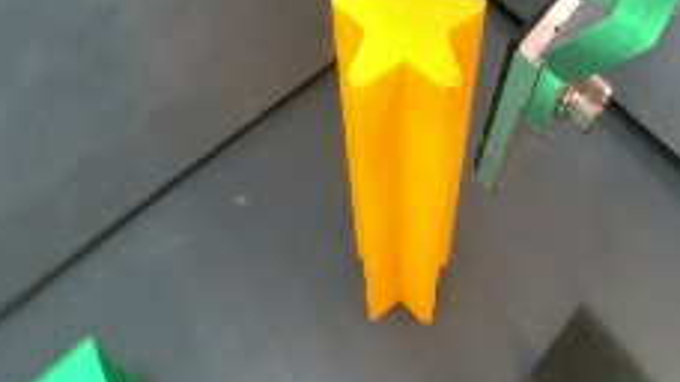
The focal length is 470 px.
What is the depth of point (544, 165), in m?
0.305
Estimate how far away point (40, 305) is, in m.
0.284
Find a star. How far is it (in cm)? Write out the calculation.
Position in the image: (404, 22)
Edges: (350, 19), (472, 19)
Apparent size = 472 - 350 = 122 px
True size ≈ 4.2 cm
Distance = focal length * true size / apparent size = 470 * 4.2 / 122 = 16.2 cm
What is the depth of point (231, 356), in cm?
26.2
